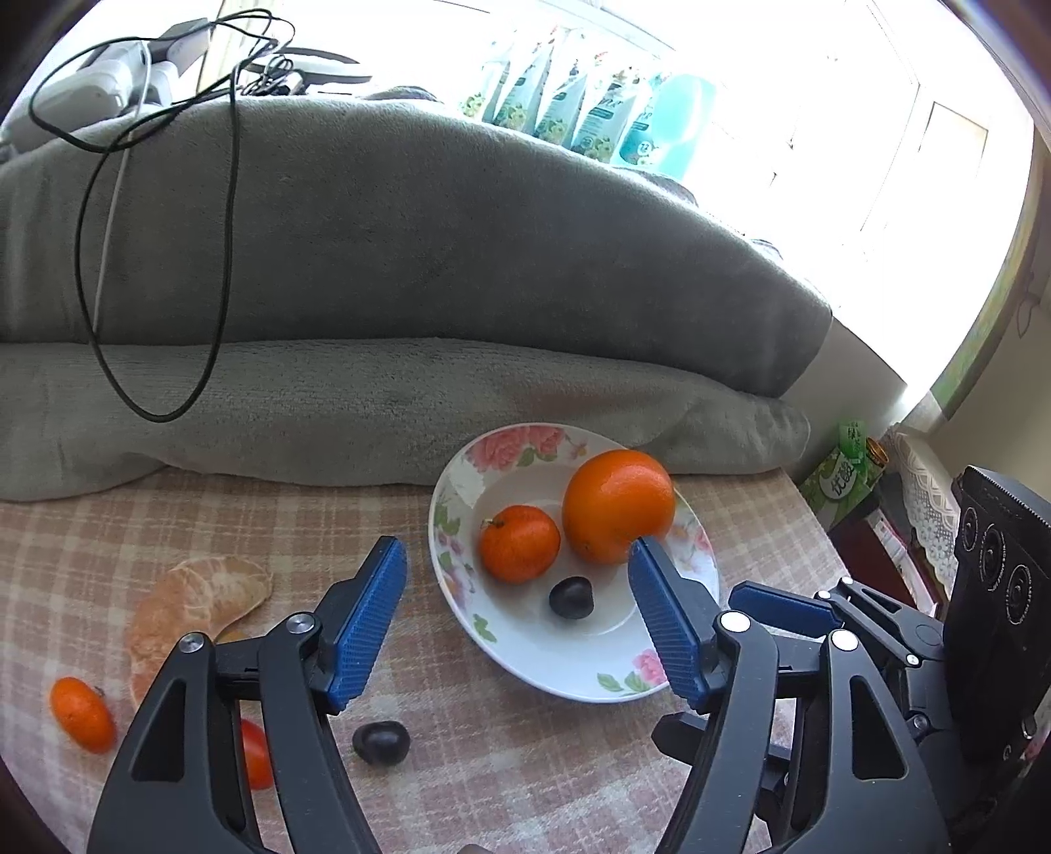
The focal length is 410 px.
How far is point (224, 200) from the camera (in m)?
0.129
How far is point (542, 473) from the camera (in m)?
0.259
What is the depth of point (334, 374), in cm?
19.1
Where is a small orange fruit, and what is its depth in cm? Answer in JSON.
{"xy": [618, 499], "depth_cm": 20.4}
